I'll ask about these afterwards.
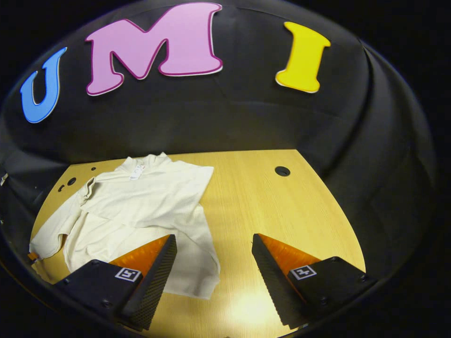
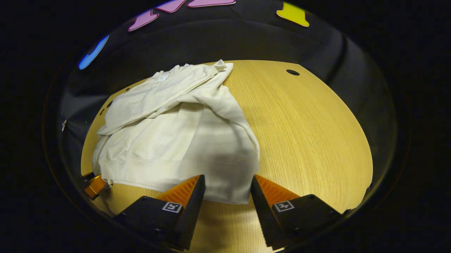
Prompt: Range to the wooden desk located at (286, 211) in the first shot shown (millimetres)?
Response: 363

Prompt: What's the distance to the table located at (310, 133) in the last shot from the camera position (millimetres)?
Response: 178

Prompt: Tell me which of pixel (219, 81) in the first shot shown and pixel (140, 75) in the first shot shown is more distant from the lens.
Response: pixel (219, 81) in the first shot shown

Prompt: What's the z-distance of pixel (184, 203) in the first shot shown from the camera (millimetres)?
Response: 339

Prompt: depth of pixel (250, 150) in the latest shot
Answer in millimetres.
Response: 159

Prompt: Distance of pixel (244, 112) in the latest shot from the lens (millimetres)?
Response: 221

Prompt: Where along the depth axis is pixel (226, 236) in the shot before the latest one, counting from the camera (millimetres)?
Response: 306

